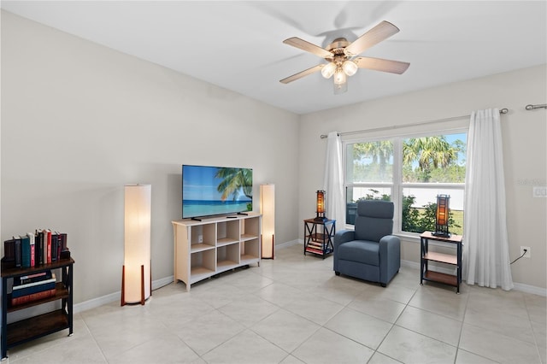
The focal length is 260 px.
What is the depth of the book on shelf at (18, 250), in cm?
196.8
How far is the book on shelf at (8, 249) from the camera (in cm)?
196.8
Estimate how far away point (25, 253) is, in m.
1.99
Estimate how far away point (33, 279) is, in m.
2.06
